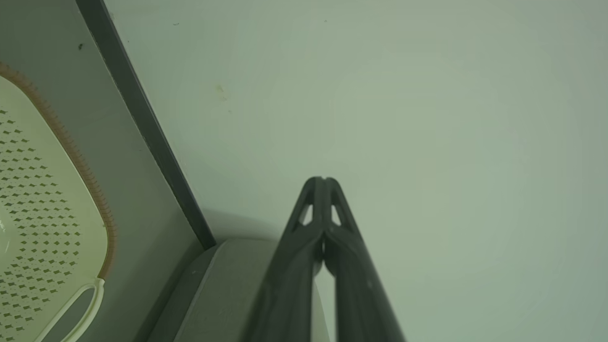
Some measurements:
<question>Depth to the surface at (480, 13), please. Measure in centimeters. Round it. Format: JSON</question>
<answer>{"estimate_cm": 44}</answer>
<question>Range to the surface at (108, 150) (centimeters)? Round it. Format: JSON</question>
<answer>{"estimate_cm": 57}</answer>
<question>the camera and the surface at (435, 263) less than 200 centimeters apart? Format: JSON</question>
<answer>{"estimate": true}</answer>
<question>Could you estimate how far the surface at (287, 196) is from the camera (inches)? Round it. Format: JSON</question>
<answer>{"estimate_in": 27}</answer>
